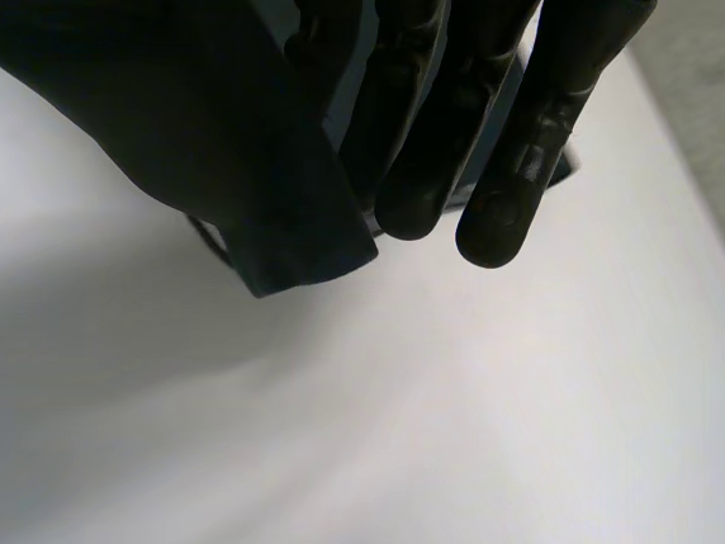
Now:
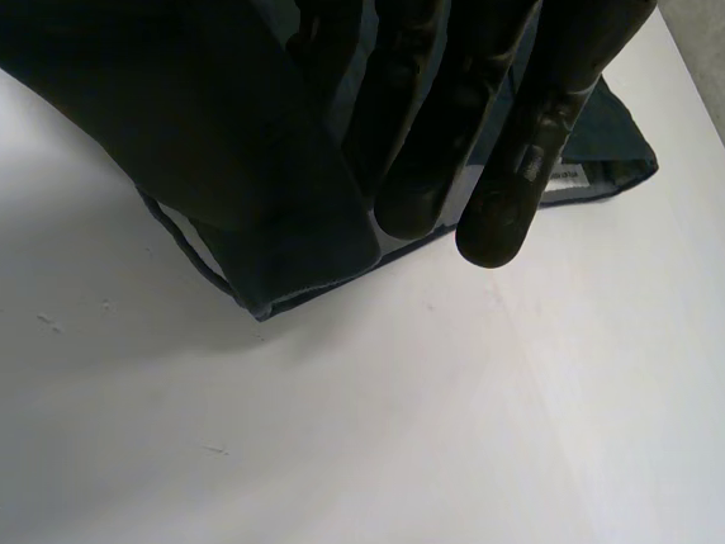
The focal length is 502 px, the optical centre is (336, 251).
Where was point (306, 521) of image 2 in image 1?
[266, 483]
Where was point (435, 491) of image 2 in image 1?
[383, 455]
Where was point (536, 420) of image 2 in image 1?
[480, 391]
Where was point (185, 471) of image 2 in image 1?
[161, 444]
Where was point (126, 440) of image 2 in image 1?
[110, 421]
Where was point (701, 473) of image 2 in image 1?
[644, 432]
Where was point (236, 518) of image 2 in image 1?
[206, 481]
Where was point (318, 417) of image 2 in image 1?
[276, 397]
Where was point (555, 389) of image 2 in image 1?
[499, 364]
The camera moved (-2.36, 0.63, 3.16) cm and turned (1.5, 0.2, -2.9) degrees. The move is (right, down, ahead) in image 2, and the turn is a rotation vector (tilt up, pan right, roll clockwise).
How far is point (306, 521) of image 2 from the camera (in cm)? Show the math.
Match in image 1: (266, 483)
Lens distortion: small
With the camera's turn undone = (266, 483) rotated by (-1.5, -0.2, 2.9) degrees = (251, 495)
Shift in x = 251 - 306 = -55 px
Pixels from centre = 251 - 336 = -85 px
Depth = (focal length * move right - pixels from centre * move ahead) / shift = (502 * (-2.36) - (-85) * 3.16) / (-55) = (-1184.72 - (-268.6)) / (-55) = -916.12 / (-55) = 16.7 cm
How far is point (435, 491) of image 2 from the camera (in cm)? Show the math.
Match in image 1: (383, 455)
Lens distortion: small
With the camera's turn undone = (383, 455) rotated by (-1.5, -0.2, 2.9) degrees = (371, 473)
Shift in x = 371 - 435 = -64 px
Pixels from centre = 371 - 336 = 35 px
Depth = (focal length * move right - pixels from centre * move ahead) / shift = (502 * (-2.36) - 35 * 3.16) / (-64) = (-1184.72 - 110.6) / (-64) = -1295.32 / (-64) = 20.2 cm
